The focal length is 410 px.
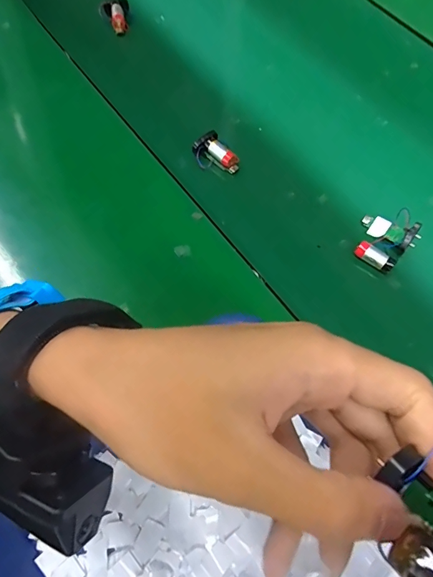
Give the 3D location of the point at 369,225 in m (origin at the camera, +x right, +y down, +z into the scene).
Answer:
(0.154, -0.064, 0.413)

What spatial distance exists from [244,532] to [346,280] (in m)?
0.242

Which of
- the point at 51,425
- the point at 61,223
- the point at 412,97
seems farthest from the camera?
the point at 412,97

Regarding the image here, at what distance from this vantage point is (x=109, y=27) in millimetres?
539

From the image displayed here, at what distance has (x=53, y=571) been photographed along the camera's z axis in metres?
0.271

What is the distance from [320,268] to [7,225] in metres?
0.314

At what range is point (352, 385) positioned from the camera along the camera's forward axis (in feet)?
0.430

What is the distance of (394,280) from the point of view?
1.289 ft

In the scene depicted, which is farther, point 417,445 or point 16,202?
point 16,202

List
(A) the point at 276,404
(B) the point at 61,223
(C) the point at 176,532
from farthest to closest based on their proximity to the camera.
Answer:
(B) the point at 61,223 > (C) the point at 176,532 > (A) the point at 276,404

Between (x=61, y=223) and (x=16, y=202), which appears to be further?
(x=61, y=223)

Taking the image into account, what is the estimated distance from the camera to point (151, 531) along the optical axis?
11.07 inches

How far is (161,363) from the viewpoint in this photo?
13.5 cm

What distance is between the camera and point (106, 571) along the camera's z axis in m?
0.268

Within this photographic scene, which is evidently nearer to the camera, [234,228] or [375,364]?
[375,364]

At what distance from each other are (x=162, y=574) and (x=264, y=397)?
207mm

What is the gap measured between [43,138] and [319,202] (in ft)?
1.427

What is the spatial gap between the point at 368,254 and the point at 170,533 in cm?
28.5

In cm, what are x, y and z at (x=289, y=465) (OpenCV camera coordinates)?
(2.3, 5.5, 12.8)

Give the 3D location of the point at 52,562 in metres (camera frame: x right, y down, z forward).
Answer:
(-0.109, 0.182, 0.273)

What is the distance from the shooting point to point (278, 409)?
13.3 cm

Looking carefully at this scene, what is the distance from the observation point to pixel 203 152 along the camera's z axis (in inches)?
17.45

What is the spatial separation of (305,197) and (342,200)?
39mm
